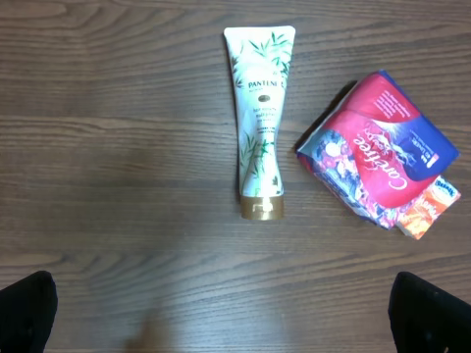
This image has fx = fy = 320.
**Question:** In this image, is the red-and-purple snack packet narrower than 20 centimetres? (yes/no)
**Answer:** Yes

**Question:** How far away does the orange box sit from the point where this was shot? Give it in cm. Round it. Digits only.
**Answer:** 36

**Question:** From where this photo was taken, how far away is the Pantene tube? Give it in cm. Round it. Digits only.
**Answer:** 34

